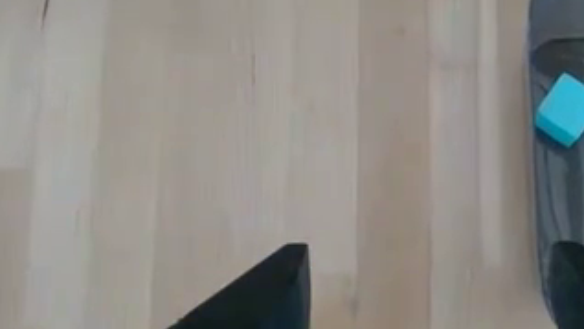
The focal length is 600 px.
From where the camera stands, is pixel (377,177) or pixel (243,304) closer?
Pixel (243,304).

Which of the two, pixel (509,190) or pixel (90,241), is further from the camera?
Pixel (90,241).

Between pixel (270,135) and pixel (509,190), how far is it?
16.7 cm.

Calculate the distance from pixel (377,177) to pixel (452,28).
11.6 cm.

the depth at pixel (270,135)?
41.8 cm.

Straight-line distance, pixel (406,188) to pixel (243,304)?
31.9 cm.

Tell me the distance between the camera and pixel (452,28).
40.1 cm.

